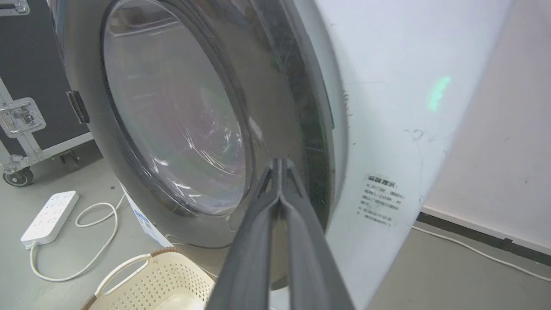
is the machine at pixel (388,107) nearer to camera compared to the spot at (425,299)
Yes
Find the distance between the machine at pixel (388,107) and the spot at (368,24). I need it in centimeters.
5 centimeters
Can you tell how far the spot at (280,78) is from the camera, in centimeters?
12 centimeters
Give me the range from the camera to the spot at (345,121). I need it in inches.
6 inches
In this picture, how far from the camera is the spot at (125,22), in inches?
10 inches
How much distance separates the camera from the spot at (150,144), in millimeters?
385 millimeters
